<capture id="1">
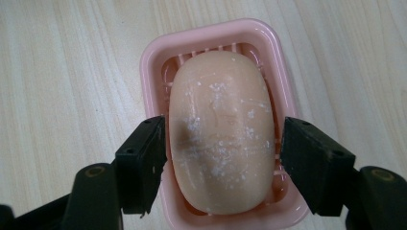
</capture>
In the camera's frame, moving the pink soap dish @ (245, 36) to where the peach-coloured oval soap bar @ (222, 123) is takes 0.015m left, 0.050m down and 0.018m back.
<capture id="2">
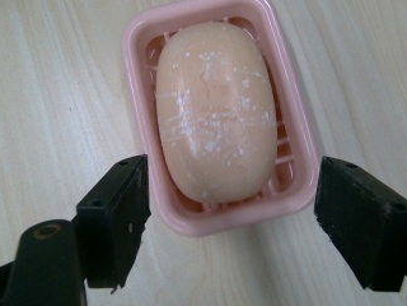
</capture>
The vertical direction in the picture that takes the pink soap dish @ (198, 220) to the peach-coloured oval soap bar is up.
